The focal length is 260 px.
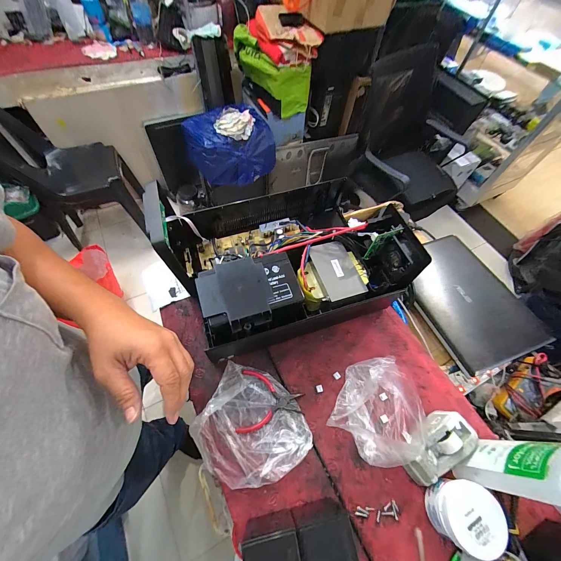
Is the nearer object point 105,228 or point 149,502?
point 149,502

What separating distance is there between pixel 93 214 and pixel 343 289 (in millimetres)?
1849

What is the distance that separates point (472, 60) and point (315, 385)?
1.954 metres

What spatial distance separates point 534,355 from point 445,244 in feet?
1.219

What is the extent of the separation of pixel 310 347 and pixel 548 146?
211.8 centimetres

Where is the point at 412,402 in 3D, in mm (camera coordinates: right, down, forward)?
(209, 192, 410)

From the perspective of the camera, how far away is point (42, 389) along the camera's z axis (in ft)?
0.815

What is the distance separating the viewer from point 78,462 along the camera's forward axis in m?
0.272

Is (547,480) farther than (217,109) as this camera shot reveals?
No

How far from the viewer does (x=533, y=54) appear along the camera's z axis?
1278mm

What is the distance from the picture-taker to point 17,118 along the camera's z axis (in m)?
1.207

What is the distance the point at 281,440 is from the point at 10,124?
5.762 ft

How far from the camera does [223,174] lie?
50.87 inches

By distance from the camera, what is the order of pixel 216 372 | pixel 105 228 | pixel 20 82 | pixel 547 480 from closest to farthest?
pixel 547 480
pixel 216 372
pixel 20 82
pixel 105 228

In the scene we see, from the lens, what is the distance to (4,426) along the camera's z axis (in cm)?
20.9

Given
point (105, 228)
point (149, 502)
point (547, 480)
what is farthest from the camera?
point (105, 228)

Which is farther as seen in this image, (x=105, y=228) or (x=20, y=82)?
(x=105, y=228)

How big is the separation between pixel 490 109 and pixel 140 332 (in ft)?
7.411

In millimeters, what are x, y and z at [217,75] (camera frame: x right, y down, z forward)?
(-454, -1482, 1877)

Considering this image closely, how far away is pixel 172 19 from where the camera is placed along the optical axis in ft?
5.225

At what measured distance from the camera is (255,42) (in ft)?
4.116

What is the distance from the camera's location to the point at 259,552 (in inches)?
11.40

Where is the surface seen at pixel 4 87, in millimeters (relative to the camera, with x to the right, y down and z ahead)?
(-1243, -868, 1171)
